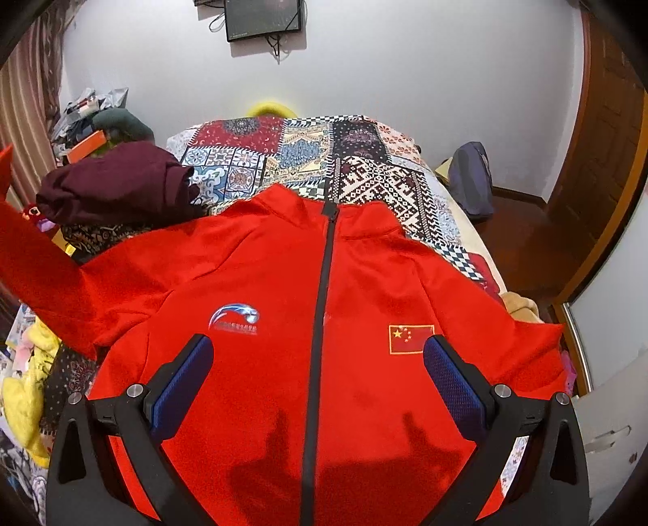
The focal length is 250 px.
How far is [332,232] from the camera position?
13.92 inches

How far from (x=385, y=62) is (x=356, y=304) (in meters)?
1.333

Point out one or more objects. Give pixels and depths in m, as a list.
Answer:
- patchwork bedspread [308, 158]: 0.564 m

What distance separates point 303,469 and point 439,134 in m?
1.612

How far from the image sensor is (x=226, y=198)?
0.537 meters

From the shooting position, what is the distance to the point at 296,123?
670 mm

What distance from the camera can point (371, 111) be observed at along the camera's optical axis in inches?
46.04

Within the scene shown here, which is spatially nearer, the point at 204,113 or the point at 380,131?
the point at 380,131

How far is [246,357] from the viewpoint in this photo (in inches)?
9.30

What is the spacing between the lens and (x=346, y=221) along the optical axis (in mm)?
367

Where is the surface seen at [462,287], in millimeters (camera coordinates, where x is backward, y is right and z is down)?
(-302, 202, 27)

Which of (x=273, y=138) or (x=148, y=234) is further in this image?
(x=273, y=138)

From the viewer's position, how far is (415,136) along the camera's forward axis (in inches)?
49.03

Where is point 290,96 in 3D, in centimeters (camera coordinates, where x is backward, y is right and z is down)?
(-113.8, -14.4, -95.3)

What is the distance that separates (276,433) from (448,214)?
502 millimetres

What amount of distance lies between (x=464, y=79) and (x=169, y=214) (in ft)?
5.094

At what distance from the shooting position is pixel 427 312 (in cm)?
28.4

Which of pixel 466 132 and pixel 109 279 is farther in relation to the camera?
pixel 466 132
